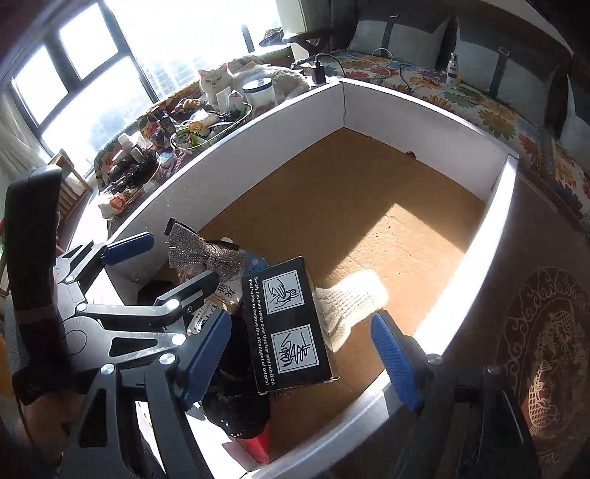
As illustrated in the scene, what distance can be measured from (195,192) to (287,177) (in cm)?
13.7

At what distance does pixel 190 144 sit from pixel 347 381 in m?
0.618

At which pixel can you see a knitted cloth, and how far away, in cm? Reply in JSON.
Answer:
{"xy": [350, 306], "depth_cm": 19.4}

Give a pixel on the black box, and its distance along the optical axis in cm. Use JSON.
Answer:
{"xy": [291, 324], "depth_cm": 15.8}

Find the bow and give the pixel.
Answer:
(202, 251)

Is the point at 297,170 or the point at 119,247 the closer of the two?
the point at 119,247

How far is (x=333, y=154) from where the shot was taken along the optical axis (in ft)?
1.114

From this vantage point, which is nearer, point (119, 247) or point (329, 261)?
point (119, 247)

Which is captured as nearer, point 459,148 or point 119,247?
point 119,247

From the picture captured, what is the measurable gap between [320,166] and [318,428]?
341mm

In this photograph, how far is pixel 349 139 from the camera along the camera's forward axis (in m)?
0.355

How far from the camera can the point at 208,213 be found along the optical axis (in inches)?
11.97

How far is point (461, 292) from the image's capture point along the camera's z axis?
11.5 cm

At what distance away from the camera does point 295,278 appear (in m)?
0.175

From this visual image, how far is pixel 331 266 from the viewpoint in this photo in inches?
9.75

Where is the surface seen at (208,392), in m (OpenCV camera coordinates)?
(-0.078, 0.121, 0.157)

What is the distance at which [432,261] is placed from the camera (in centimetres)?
22.7

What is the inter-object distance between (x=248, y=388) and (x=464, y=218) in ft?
1.043

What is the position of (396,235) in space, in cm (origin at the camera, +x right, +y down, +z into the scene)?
(11.6, -2.0, 25.2)

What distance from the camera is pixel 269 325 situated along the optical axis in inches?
6.41
